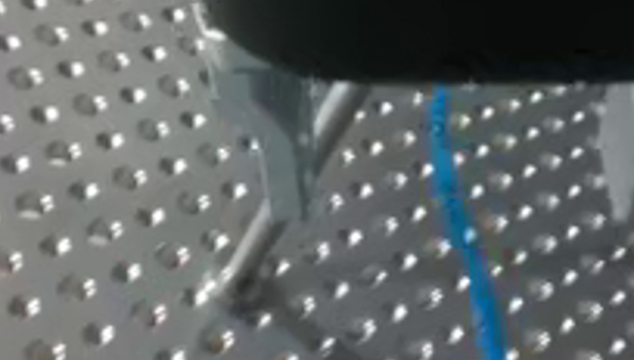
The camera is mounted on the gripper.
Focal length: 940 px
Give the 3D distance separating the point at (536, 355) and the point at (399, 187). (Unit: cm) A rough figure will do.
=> 7 cm
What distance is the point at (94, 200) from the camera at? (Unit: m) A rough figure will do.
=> 0.28 m
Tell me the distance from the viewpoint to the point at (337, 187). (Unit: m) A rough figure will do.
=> 0.31 m
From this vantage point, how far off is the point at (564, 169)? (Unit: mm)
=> 356 mm
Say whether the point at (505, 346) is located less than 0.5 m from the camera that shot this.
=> Yep
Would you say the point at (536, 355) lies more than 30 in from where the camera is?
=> Nope
